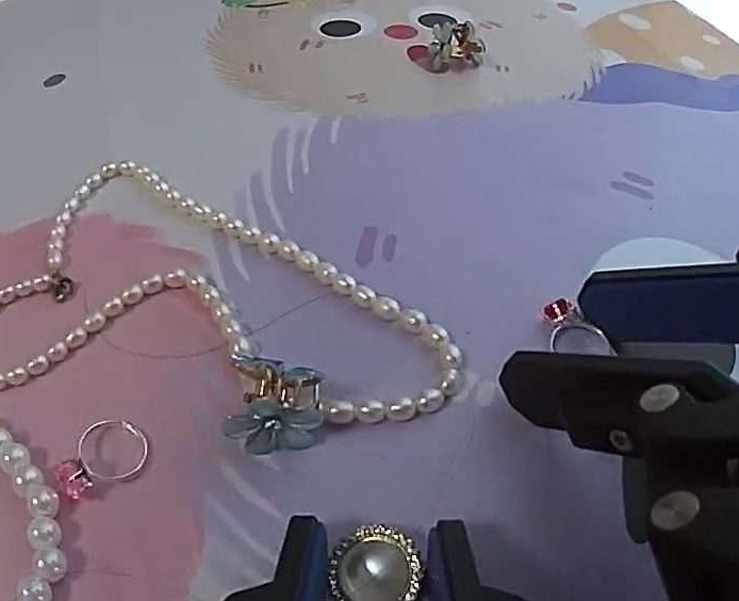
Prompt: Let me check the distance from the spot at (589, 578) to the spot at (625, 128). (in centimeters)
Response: 17.6 centimeters

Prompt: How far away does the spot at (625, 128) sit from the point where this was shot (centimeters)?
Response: 23.6 centimeters

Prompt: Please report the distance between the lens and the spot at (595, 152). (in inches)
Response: 8.8 inches

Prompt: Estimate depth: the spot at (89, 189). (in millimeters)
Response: 203 millimeters

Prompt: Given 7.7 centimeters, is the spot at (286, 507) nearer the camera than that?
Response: no

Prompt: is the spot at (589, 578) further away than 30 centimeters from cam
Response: no

